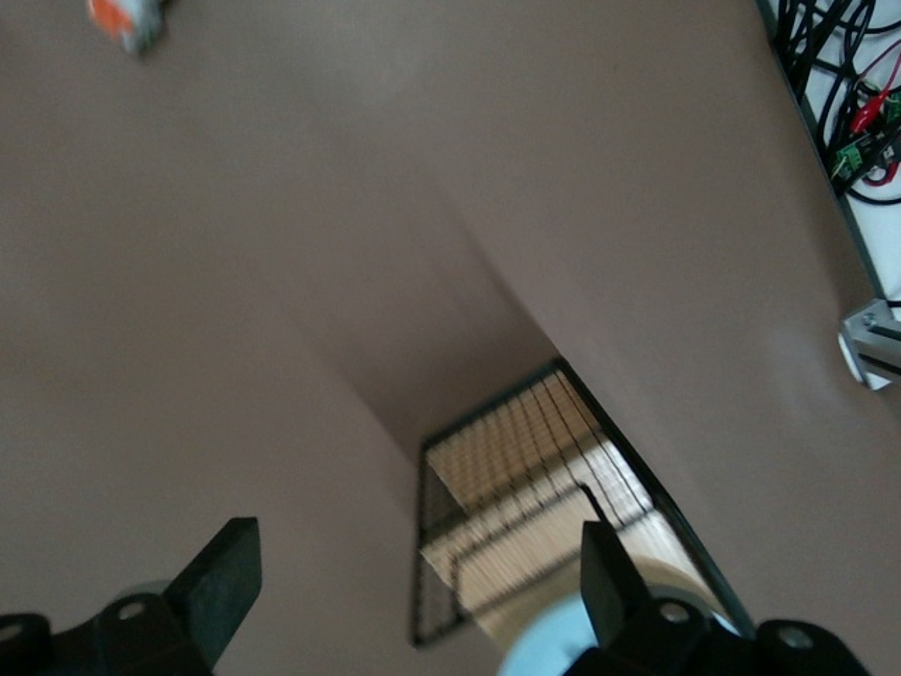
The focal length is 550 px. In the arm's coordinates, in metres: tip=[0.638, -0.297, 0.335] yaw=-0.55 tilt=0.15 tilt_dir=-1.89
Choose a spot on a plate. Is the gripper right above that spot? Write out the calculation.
Plate: pixel (563, 635)
Where the gripper would land: (430, 326)
Offset right in the picture ≈ 0.092 m
Offset up in the picture ≈ -0.197 m
Picture right, in the arm's axes = (cos(yaw), sin(yaw)) = (cos(-0.55), sin(-0.55)) = (0.853, -0.523)
Picture up, in the arm's axes = (-sin(yaw), cos(yaw)) = (0.523, 0.853)
Move = offset right × picture right + offset up × picture up = 0.092 × (0.853, -0.523) + (-0.197) × (0.523, 0.853) = (-0.025, -0.216) m
Goal = tip + move = (0.638, -0.297) + (-0.025, -0.216) = (0.613, -0.513) m
Distance to move = √((-0.025)² + (-0.216)²) = 0.217 m
Lined up (within 0.02 m)? 0.217 ≥ 0.02, so no
